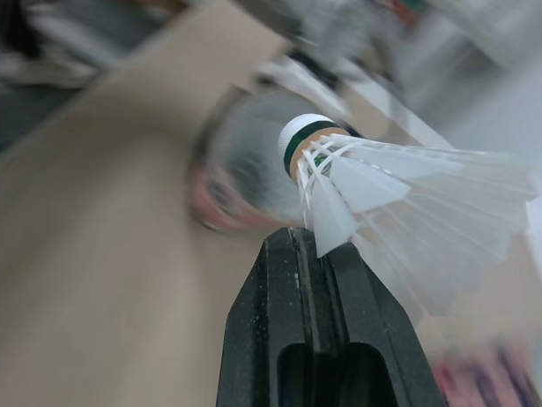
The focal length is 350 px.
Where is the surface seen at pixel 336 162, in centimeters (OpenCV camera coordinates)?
(1.8, -1.2, 9.8)

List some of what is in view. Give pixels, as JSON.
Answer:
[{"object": "shuttlecock", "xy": [387, 196]}]

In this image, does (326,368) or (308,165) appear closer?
(326,368)

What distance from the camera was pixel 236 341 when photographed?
0.060 m

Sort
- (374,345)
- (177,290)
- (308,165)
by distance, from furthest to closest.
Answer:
(177,290), (308,165), (374,345)

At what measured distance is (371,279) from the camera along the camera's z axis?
0.227 feet

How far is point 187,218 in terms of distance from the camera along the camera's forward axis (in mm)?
278

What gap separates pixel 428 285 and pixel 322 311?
5.8cm

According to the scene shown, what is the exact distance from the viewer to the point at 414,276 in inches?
4.20

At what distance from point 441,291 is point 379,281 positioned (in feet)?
0.160

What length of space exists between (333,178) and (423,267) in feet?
0.133

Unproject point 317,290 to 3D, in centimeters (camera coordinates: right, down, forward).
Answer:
(0.9, 1.7, 6.7)

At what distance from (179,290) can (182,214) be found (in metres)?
0.062

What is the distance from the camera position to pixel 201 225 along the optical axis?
0.281m

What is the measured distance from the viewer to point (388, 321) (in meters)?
0.062

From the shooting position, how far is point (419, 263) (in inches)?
4.15

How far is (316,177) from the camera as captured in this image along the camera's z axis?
0.094 metres

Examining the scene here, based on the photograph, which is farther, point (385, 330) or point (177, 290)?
point (177, 290)
